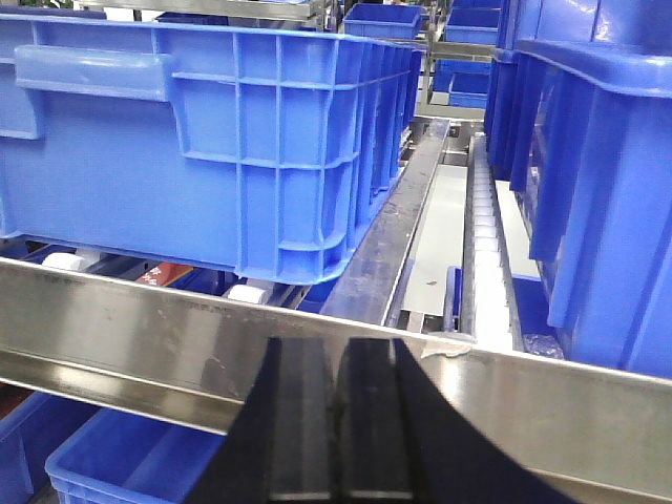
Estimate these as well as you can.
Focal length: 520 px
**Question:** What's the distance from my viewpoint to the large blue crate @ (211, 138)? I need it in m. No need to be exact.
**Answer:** 0.34 m.

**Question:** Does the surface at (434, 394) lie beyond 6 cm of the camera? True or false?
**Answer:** True.

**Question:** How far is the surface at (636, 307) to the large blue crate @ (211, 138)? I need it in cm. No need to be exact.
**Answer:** 27 cm.

